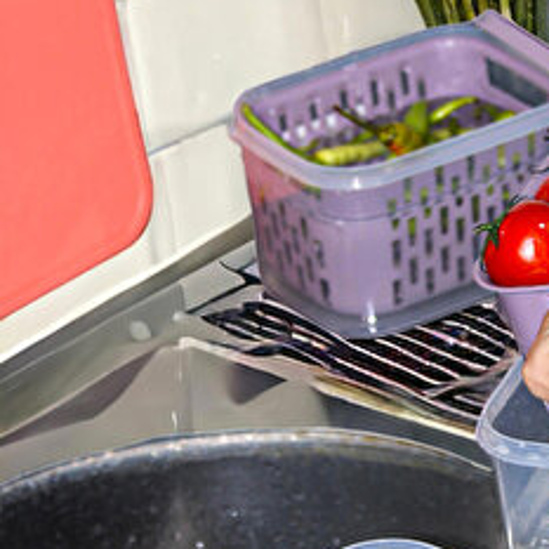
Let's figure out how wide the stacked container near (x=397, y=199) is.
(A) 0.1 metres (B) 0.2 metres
B
